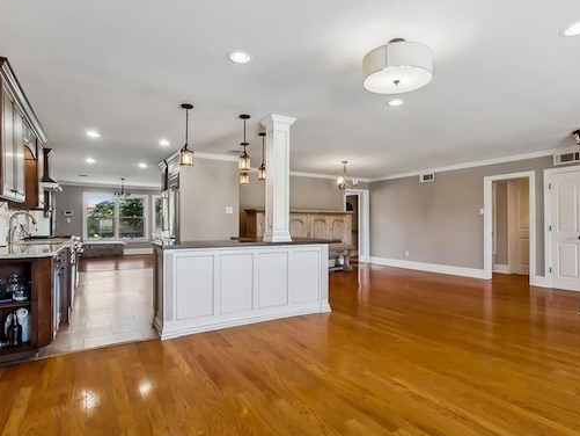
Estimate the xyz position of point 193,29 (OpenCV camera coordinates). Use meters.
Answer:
(-0.63, -1.25, 2.36)

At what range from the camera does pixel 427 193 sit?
7.97 metres

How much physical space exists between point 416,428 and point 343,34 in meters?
2.47

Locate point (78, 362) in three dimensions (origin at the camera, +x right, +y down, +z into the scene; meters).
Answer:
(-1.70, 1.16, 2.83)

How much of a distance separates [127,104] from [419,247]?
22.1 feet

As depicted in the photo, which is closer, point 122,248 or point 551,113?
point 551,113

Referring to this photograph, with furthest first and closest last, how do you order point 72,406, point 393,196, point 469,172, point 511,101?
point 393,196 > point 469,172 > point 511,101 > point 72,406

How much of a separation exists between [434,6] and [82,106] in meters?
3.68

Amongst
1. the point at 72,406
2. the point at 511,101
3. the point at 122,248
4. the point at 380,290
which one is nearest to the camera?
the point at 72,406

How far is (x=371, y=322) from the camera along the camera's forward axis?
12.4 ft

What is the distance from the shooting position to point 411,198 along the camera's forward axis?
836cm

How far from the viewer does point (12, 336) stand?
9.54 ft

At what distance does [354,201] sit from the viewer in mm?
10479

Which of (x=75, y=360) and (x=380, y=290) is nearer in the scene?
(x=75, y=360)

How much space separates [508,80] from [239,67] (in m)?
2.41

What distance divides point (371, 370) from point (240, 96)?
9.31 ft

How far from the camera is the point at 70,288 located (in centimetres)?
436

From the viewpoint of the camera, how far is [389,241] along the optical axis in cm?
894

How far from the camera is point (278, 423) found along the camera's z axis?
1.88 meters

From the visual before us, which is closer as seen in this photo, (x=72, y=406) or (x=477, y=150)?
(x=72, y=406)

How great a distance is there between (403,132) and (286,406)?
13.3 ft

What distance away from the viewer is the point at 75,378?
8.28ft

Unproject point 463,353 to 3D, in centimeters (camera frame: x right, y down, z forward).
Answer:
(150, 116, 286)
